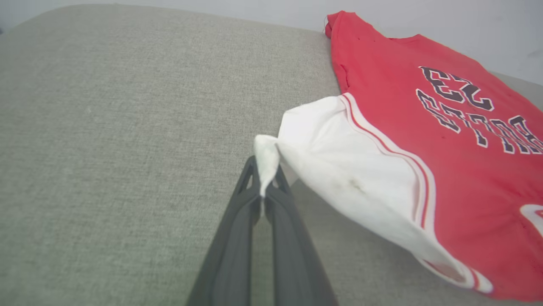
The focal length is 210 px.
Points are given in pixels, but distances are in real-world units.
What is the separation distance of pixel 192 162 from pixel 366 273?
13.1 cm

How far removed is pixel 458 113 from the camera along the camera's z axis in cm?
23.3

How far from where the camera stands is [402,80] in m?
0.26

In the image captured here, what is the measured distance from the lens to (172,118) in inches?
6.48

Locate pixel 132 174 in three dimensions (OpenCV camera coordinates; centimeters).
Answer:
(-9.0, 1.8, 13.3)

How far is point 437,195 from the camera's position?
154 mm

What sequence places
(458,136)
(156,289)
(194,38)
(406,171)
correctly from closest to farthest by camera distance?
(156,289) → (406,171) → (458,136) → (194,38)

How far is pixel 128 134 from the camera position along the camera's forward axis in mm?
150

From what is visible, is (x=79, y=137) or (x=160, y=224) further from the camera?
(x=79, y=137)

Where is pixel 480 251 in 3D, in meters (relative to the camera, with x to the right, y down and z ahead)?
(0.144, 0.072, 0.133)

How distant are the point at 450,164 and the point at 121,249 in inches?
9.85

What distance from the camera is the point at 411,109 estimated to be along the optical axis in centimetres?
22.0

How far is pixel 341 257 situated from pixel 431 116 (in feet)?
0.62

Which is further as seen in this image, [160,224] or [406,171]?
[406,171]

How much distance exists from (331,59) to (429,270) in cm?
23.2

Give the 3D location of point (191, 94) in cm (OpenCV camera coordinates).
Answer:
(-7.1, -4.7, 18.5)

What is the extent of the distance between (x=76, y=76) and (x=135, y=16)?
15.2cm

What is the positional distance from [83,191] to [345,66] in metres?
0.27

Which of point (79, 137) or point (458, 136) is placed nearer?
point (79, 137)

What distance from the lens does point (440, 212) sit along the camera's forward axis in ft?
0.48

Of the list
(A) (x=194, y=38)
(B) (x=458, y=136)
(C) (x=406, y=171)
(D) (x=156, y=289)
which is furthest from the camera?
(A) (x=194, y=38)

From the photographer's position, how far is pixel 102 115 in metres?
0.16

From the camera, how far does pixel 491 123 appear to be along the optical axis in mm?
232
